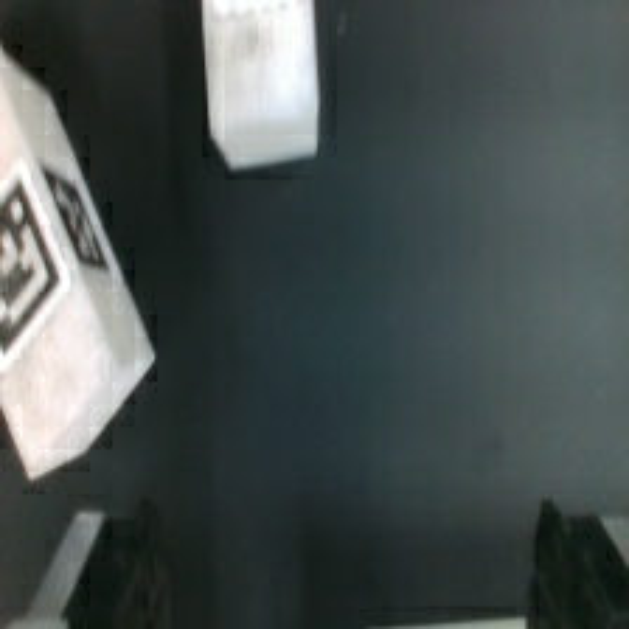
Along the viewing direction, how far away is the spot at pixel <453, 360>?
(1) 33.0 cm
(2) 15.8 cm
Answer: (2)
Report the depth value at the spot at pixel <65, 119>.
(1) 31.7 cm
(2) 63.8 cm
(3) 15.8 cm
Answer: (3)
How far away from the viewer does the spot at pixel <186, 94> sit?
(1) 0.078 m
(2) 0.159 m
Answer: (2)
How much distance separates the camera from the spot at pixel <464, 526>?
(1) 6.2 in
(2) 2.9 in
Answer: (1)
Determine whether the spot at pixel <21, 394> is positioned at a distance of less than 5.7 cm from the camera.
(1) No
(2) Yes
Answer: (1)
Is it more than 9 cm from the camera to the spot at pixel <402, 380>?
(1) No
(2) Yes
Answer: (2)
